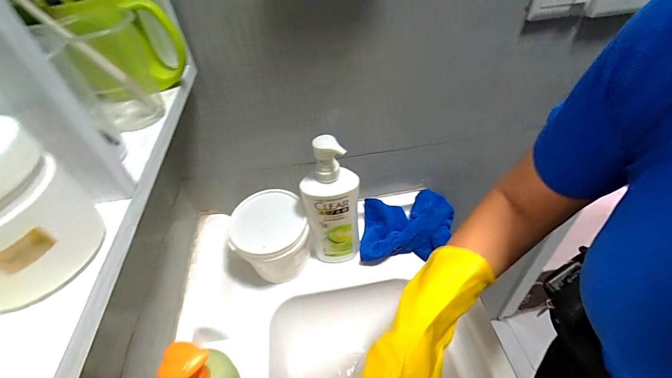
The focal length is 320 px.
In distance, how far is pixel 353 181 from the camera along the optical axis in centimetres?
48.6

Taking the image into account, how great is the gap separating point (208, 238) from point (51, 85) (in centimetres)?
43.9

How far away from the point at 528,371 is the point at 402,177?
0.937 meters

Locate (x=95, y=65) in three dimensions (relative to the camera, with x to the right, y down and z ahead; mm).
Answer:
(-205, -105, 277)

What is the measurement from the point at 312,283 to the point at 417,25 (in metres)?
0.440

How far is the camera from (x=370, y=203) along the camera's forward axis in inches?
25.39

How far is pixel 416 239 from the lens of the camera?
583 mm

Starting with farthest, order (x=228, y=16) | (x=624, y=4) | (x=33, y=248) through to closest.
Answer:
1. (x=624, y=4)
2. (x=228, y=16)
3. (x=33, y=248)

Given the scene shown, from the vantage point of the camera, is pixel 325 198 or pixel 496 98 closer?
pixel 325 198

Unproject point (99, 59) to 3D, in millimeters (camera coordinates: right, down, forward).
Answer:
(-203, -111, 278)

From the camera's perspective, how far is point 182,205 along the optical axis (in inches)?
23.18

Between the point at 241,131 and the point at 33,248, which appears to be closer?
the point at 33,248

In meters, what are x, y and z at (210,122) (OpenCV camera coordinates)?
(-0.195, -0.103, 0.504)

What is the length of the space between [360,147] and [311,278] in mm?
251

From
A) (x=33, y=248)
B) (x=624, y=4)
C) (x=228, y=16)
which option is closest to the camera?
(x=33, y=248)

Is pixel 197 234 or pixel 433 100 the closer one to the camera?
pixel 433 100

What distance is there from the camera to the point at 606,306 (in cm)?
25.4

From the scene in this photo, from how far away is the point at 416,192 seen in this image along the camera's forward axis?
2.169ft

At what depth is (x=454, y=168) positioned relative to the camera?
2.057 feet

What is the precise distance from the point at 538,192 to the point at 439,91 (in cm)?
23.3

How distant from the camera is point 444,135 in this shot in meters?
0.573

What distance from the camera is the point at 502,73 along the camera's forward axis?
0.510m

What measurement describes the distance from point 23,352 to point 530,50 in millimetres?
637
